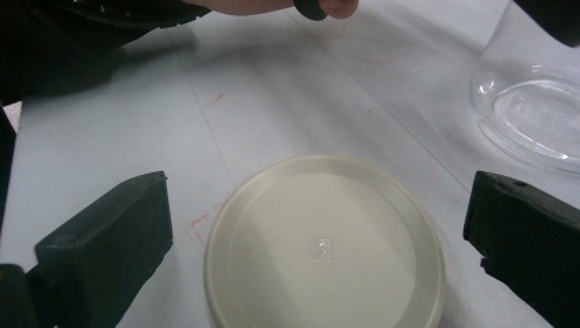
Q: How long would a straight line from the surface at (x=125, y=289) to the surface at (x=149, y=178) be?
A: Straight line: 2.7cm.
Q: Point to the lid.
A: (x=322, y=246)
